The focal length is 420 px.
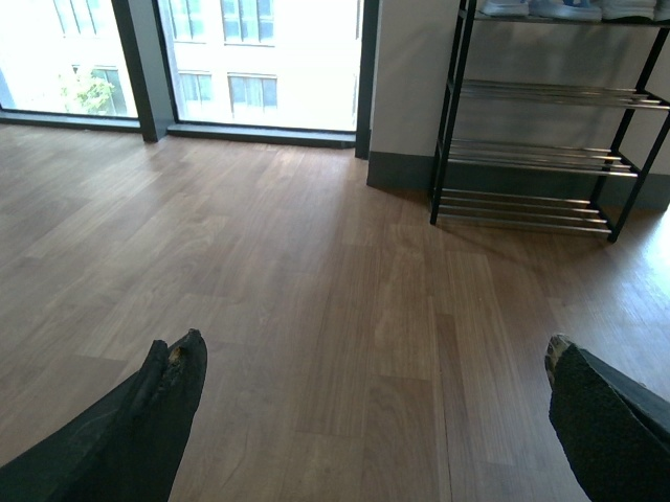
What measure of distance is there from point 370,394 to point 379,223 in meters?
0.575

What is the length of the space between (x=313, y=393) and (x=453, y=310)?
0.351 meters

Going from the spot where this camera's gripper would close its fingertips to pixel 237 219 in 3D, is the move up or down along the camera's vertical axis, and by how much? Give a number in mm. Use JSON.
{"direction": "up", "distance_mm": 129}

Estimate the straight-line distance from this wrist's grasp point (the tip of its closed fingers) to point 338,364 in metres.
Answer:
0.664

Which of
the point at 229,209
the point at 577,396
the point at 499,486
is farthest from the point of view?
the point at 229,209

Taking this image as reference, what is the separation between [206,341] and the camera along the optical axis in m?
0.785

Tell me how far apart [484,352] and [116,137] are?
170.9 cm

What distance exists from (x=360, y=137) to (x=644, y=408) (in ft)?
4.999

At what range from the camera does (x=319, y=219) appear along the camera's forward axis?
3.880 ft

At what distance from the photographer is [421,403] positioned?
0.676 metres

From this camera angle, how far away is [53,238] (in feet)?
3.566

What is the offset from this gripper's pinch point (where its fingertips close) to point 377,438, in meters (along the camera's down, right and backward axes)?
(0.252, 0.056, -0.525)

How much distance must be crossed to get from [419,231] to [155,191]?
835mm

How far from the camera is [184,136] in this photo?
5.757 feet

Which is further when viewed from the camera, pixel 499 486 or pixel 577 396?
pixel 499 486

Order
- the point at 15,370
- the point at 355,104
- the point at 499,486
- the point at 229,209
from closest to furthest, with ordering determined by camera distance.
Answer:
the point at 499,486, the point at 15,370, the point at 229,209, the point at 355,104

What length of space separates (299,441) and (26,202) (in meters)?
1.180

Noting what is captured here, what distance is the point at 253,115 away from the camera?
175.8 cm

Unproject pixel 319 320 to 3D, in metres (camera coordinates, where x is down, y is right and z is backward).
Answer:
(0.126, -0.029, -0.835)

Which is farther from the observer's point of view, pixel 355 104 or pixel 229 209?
pixel 355 104

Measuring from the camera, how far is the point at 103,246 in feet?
3.470

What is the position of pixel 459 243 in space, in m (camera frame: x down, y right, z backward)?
(-0.036, 0.321, -1.079)

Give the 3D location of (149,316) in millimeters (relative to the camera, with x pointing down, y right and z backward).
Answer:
(119, -371, -835)

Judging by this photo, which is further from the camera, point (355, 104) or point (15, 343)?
point (355, 104)

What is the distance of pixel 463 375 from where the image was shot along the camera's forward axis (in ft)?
2.367

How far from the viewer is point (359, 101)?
1454 mm

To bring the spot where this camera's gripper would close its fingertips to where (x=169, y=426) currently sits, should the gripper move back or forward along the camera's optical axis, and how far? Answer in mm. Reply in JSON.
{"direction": "back", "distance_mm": 21}
